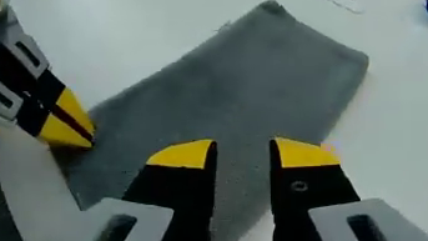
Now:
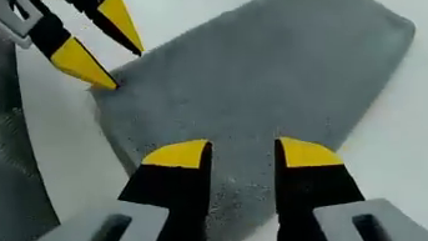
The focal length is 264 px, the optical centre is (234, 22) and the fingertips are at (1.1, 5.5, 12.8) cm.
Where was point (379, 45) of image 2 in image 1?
[331, 79]
